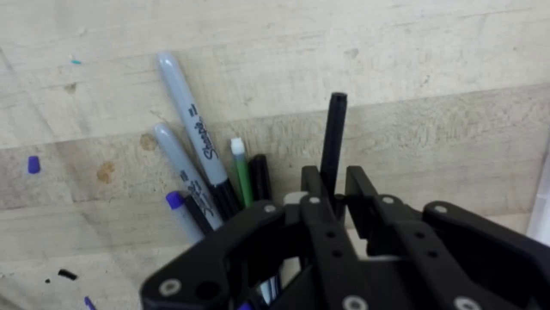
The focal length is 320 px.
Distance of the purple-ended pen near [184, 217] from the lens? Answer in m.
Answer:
I'd say 0.218 meters.
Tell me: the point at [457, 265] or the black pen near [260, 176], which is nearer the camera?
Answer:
The point at [457, 265] is in front.
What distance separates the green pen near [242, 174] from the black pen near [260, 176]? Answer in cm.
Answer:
1.1 centimeters
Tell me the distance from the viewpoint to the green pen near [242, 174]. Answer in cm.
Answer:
Approximately 20.4 centimeters.
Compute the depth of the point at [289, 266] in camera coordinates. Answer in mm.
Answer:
Somewhere near 246 millimeters.
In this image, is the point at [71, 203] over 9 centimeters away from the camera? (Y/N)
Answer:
Y
